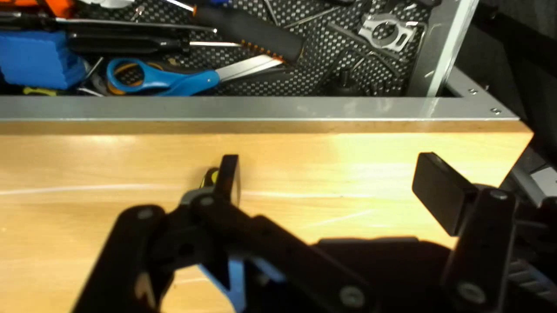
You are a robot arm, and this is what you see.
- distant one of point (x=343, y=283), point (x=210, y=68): Point (x=210, y=68)
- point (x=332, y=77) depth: 42.6 cm
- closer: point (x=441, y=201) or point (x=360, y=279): Point (x=360, y=279)
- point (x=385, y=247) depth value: 9.3 cm
